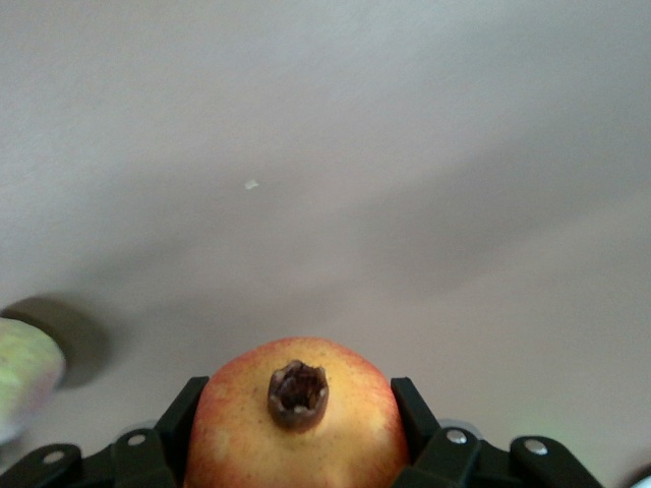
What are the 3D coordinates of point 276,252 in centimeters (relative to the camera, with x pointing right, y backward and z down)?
(-3.8, -28.5, 0.5)

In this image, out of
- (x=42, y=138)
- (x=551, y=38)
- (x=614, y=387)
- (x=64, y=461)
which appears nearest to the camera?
(x=64, y=461)

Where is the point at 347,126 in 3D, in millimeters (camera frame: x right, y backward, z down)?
(13, -262, -79)

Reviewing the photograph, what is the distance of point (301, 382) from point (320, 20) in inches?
8.52

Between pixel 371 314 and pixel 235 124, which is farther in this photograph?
pixel 371 314

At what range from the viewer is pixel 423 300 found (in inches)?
12.42

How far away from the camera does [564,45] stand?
26.3 centimetres

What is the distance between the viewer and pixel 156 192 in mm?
259

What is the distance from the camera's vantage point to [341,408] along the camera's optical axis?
11.4 cm

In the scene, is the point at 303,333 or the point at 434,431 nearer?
the point at 434,431

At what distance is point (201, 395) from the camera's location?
0.438 feet

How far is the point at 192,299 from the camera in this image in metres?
0.29

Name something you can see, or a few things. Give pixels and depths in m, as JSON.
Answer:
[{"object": "pomegranate", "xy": [295, 427], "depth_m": 0.107}]

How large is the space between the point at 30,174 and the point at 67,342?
12.3 cm

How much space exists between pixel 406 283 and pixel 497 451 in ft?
0.66

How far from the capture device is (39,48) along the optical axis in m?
0.22

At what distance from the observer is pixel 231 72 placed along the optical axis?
0.24m

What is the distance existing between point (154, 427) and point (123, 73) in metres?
0.21
